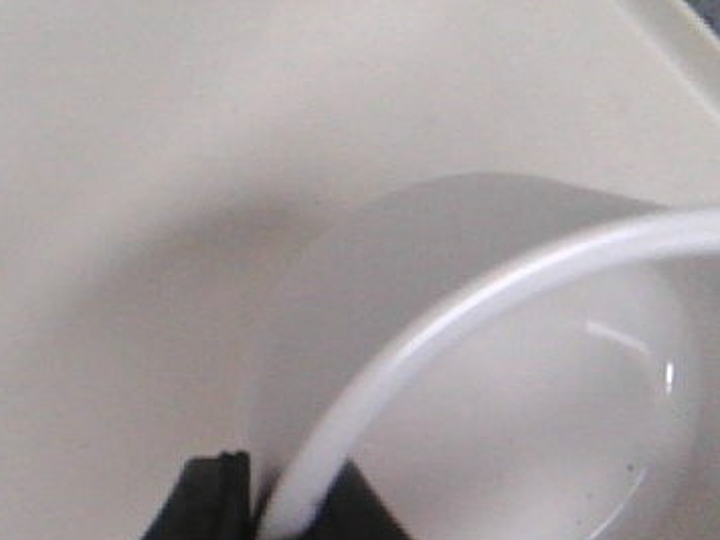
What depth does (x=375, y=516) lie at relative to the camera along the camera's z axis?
96 mm

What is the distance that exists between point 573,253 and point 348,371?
2.3 cm

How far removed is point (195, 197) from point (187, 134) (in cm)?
1.7

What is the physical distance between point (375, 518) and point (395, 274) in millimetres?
28

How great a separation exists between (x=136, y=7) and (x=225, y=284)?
7.8 cm

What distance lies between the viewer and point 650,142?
0.951 feet

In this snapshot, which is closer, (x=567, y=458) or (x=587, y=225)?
(x=587, y=225)

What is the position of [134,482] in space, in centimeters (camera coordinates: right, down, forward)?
(-5.6, 5.3, 24.3)

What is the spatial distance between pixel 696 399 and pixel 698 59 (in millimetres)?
159

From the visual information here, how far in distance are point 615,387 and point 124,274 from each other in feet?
0.436

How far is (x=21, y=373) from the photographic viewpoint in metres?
0.242

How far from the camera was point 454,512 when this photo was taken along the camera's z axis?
173 mm

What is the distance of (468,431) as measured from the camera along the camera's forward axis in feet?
0.554

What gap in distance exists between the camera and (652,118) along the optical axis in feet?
0.956

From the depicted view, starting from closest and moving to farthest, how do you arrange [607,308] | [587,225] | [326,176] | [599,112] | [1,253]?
1. [587,225]
2. [607,308]
3. [1,253]
4. [326,176]
5. [599,112]

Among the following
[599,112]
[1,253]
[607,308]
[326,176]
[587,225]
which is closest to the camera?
[587,225]

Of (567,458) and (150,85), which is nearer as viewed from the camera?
(567,458)

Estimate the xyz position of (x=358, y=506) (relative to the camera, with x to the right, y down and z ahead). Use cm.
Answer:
(0.0, 2.3, 9.8)

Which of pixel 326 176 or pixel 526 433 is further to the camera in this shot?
pixel 326 176

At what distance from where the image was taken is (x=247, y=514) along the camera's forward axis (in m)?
0.096

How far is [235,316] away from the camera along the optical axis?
0.839ft

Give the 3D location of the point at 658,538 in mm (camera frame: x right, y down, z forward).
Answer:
(49, 45, 170)

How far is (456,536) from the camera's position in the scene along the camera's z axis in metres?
0.174
